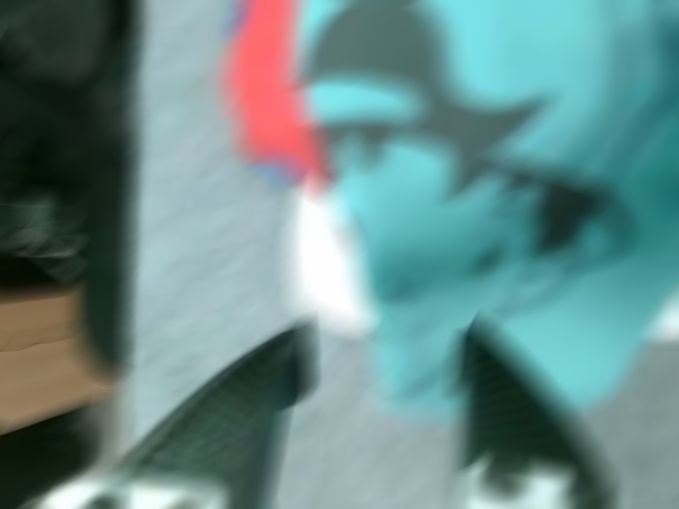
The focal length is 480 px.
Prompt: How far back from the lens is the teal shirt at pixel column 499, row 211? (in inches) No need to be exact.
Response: 5in

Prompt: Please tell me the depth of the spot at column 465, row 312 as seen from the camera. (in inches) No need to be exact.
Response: 6in

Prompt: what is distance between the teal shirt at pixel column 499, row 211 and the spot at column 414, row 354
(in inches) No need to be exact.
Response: 2in

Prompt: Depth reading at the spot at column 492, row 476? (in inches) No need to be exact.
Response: 3in

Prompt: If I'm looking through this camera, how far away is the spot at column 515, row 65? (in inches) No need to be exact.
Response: 4in

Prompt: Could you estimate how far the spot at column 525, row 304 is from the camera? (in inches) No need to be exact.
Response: 6in

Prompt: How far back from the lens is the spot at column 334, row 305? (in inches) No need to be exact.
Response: 10in

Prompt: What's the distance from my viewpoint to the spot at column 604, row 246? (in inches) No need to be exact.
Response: 6in

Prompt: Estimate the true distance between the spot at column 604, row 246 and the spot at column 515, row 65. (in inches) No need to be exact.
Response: 3in

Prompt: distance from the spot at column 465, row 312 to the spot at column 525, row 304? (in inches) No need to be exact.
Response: 1in

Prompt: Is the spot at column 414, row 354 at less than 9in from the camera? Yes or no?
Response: yes

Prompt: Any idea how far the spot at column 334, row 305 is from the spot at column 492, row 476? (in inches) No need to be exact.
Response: 7in

